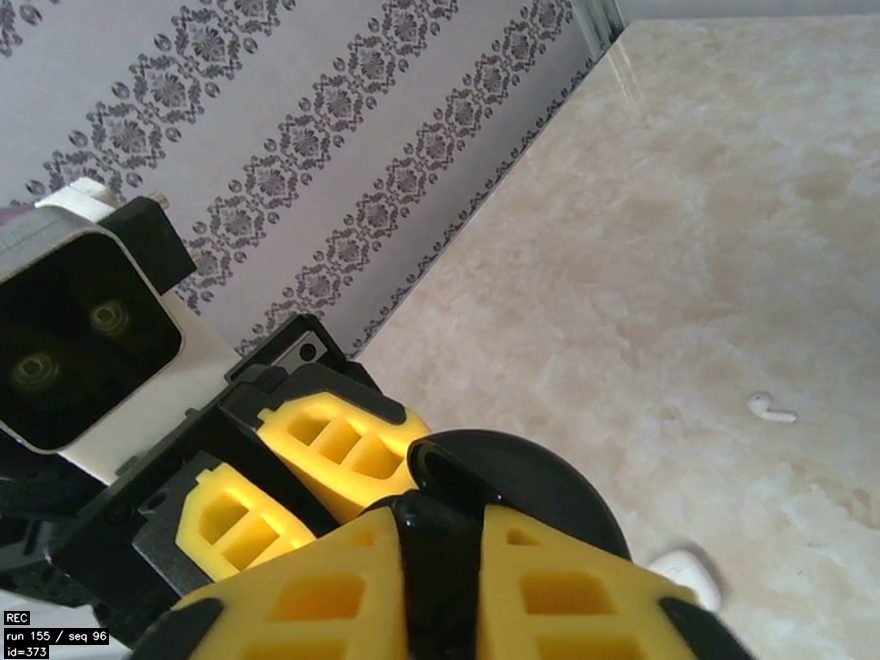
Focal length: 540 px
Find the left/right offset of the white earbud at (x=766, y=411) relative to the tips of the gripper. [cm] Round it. 24 cm right.
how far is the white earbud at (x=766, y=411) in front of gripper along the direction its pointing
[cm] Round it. 27 cm.
